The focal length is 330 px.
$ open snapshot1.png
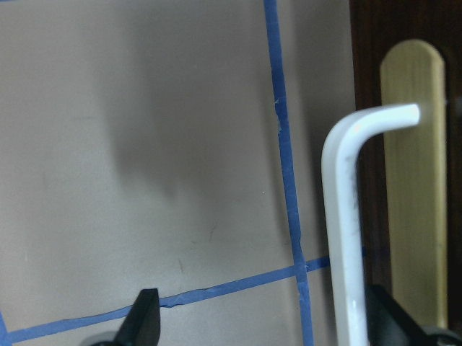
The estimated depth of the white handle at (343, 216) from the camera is 0.161 metres.
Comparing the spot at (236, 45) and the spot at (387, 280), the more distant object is the spot at (236, 45).
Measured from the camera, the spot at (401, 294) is 0.187 metres away.
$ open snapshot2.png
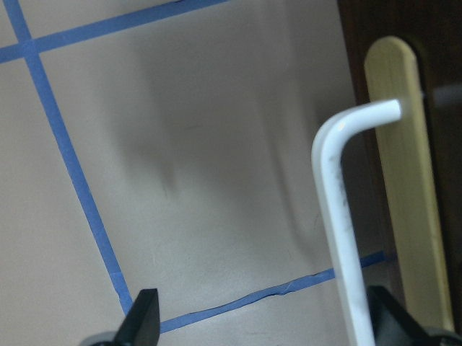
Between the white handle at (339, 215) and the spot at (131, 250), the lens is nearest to the white handle at (339, 215).
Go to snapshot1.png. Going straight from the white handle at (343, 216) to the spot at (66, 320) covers 0.230 metres.
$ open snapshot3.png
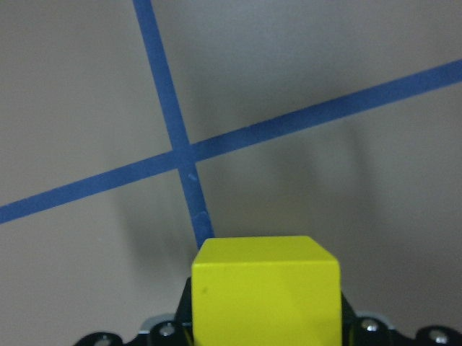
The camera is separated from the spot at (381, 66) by 0.158 metres.
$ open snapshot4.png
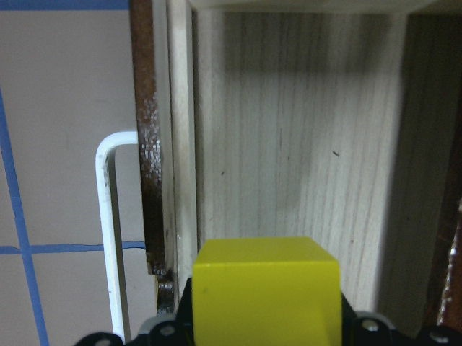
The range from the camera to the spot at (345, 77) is 0.210 metres.
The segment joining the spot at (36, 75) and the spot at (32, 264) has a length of 0.200 metres.
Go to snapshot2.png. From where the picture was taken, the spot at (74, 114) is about 0.248 metres away.
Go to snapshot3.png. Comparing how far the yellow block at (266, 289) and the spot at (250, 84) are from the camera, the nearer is the yellow block at (266, 289).
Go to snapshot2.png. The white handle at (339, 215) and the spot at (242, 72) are 0.169 metres apart.
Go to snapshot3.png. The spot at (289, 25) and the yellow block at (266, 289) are 0.126 metres apart.
